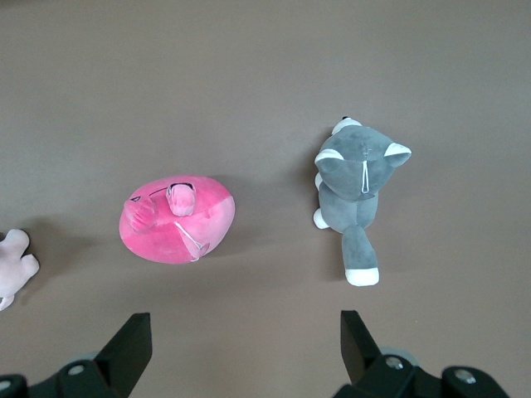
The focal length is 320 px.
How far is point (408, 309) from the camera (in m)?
0.630
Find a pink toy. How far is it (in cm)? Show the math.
Location: (176, 219)
Edges: (120, 219), (232, 219)
Size in the image = 232 - 120 = 112 px
Actual size ~ 17.4 cm
Distance from the camera = focal length * actual size / size in the image = 320 * 17.4 / 112 = 49.7 cm
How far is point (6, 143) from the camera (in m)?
0.604
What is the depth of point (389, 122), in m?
0.604
